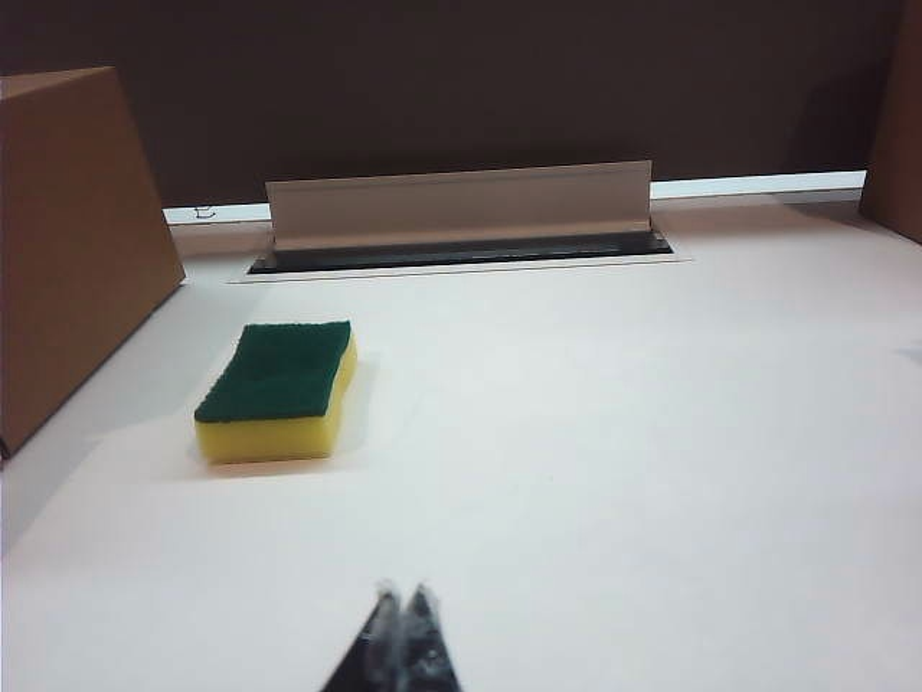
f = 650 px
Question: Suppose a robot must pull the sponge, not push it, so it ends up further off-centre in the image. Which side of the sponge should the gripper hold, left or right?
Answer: Left.

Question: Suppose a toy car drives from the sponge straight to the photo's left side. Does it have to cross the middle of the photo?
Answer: No.

